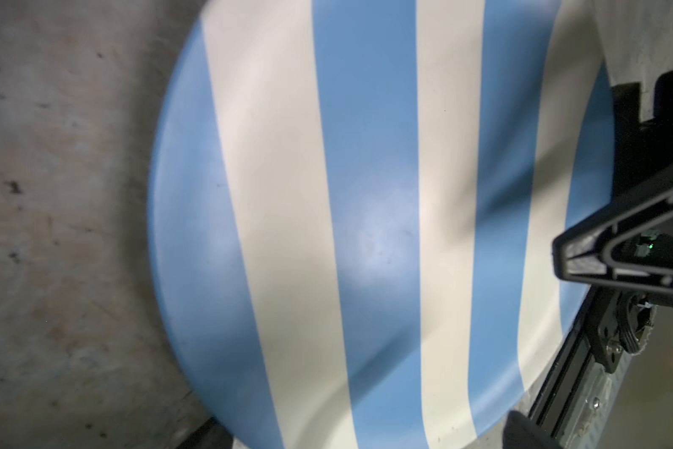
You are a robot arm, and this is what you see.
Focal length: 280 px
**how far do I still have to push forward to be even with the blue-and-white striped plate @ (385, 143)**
That'd be 44 millimetres.

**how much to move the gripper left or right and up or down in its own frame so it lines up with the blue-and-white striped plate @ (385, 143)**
Move the gripper 8 millimetres to the right and 77 millimetres up.

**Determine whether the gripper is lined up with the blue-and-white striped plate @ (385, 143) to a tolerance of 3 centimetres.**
No.

